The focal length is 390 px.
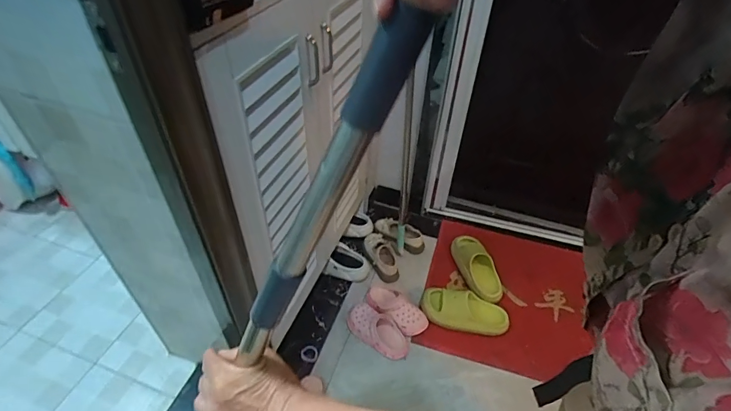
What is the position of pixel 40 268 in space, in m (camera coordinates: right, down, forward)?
(-1.096, 0.213, 1.331)

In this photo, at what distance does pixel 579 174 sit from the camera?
1.422 metres

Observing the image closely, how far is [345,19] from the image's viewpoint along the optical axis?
86.5 cm

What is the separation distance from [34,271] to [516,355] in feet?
5.187

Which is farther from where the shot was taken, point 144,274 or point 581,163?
point 581,163

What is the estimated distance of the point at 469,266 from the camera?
1338 millimetres

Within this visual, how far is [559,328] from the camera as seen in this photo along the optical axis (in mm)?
1240

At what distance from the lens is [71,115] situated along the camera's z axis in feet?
1.823

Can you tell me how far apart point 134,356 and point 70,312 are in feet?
0.978

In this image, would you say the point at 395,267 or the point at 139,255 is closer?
the point at 139,255

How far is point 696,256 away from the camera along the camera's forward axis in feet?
0.695

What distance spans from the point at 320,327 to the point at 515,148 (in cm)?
89.8

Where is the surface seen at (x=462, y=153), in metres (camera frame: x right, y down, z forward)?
(0.335, -0.181, 1.364)

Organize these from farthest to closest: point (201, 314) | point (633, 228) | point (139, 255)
point (201, 314) → point (139, 255) → point (633, 228)

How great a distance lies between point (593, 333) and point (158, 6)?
1.761 ft

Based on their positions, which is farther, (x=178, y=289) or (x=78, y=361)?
(x=78, y=361)

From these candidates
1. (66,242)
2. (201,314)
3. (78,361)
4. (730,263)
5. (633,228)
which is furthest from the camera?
(66,242)

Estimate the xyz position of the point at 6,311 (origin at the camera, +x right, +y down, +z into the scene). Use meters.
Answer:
(-1.093, 0.322, 1.202)

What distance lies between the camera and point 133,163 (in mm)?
588

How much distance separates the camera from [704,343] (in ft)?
0.588

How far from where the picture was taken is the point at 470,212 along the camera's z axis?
159.6 cm

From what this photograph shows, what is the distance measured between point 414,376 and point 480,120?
32.13 inches

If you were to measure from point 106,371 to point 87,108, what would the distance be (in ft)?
3.005
